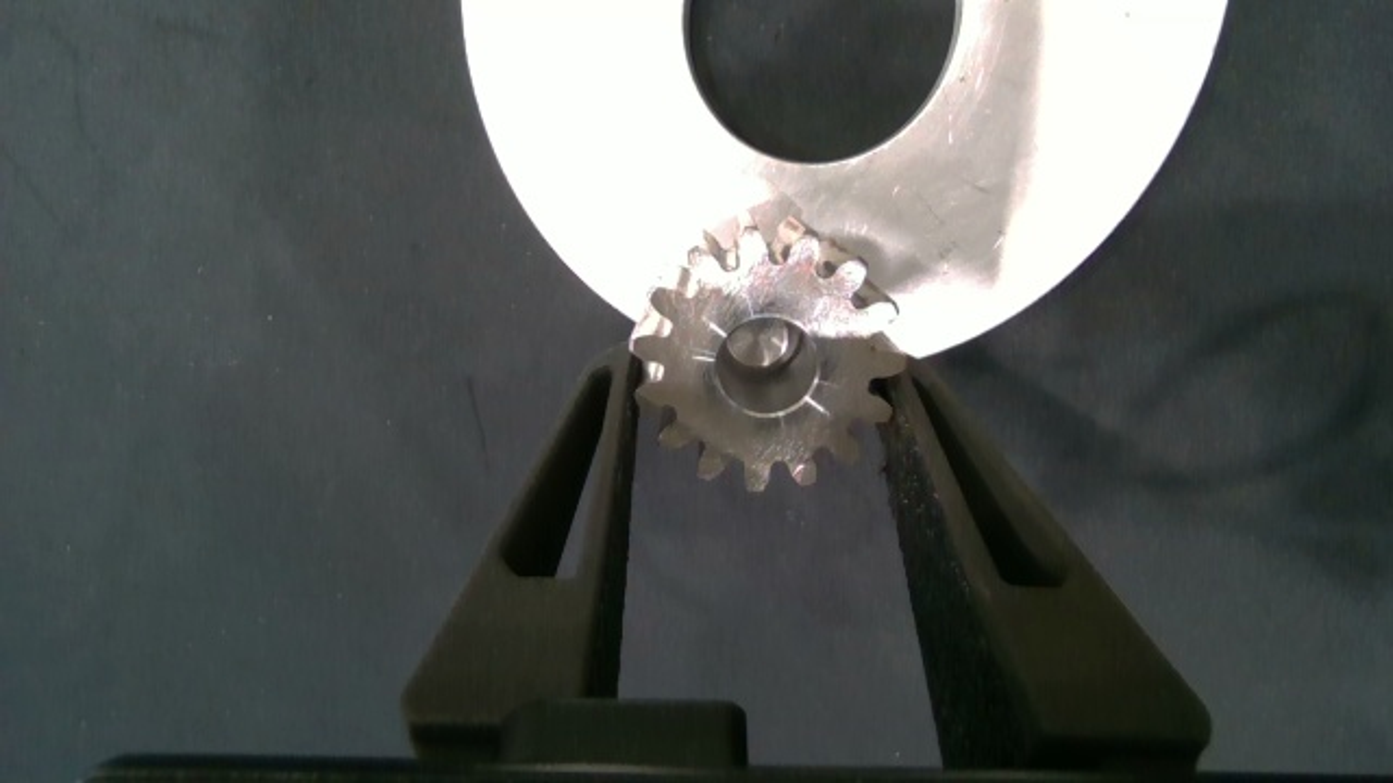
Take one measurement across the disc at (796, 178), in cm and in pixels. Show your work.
Real size ≈ 13.0 cm
Edge pixels: (508, 178), (1150, 178)
Size in the image = 1150 - 508 = 642 px
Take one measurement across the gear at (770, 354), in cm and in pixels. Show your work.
Real size ≈ 3.8 cm
Edge pixels: (696, 440), (853, 260)
Size in the image = √((853 - 696)² + (440 - 260)²) = 239 px
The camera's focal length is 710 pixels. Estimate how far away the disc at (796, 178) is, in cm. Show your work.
Distance = focal length · real size / size in the image = 710 · 13.0 / 642 = 14.4 cm
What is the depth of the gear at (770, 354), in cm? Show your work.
Distance = focal length · real size / size in the image = 710 · 3.8 / 239 = 11.3 cm
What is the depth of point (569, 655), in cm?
6.9
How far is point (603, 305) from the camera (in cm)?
16.4
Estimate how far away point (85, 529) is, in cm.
20.8
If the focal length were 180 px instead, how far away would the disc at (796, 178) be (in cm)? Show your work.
Distance = focal length · real size / size in the image = 180 · 13.0 / 642 = 3.6 cm
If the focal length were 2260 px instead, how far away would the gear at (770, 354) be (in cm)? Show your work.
Distance = focal length · real size / size in the image = 2260 · 3.8 / 239 = 35.9 cm
